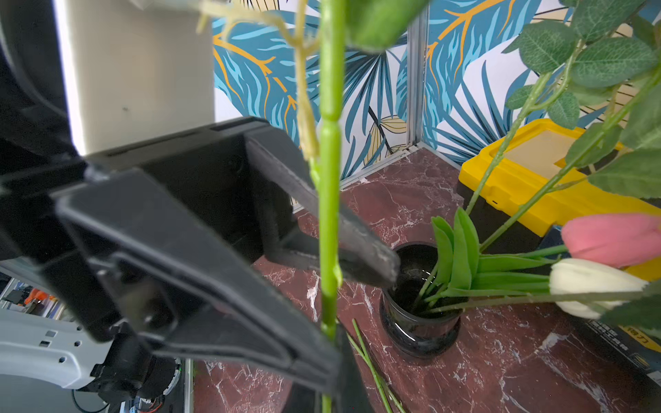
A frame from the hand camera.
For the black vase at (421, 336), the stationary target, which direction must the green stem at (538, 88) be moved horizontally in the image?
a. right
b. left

b. left

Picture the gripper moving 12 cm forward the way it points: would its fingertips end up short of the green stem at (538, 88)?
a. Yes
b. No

a. Yes

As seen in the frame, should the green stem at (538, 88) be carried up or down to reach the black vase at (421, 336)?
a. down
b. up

a. down

